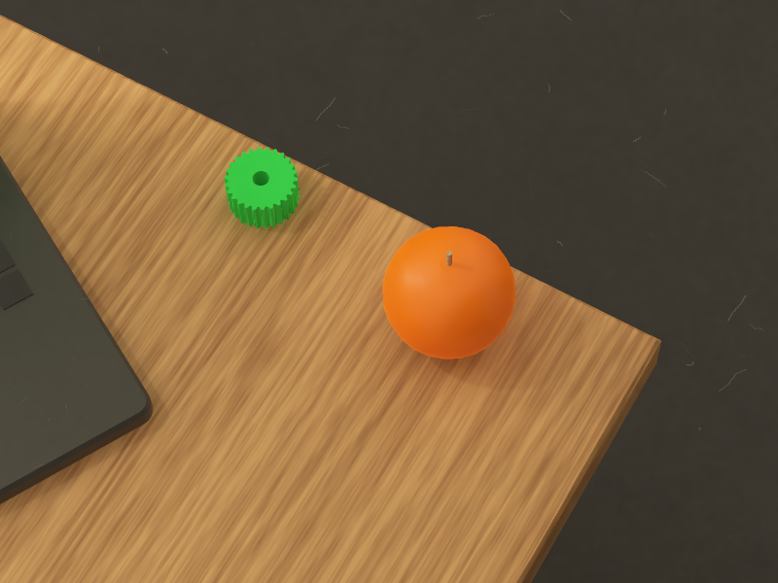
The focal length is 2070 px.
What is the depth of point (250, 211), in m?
1.015
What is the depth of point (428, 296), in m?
0.947
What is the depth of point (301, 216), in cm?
102.9
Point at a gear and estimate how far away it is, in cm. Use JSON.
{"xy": [262, 188], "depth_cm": 101.5}
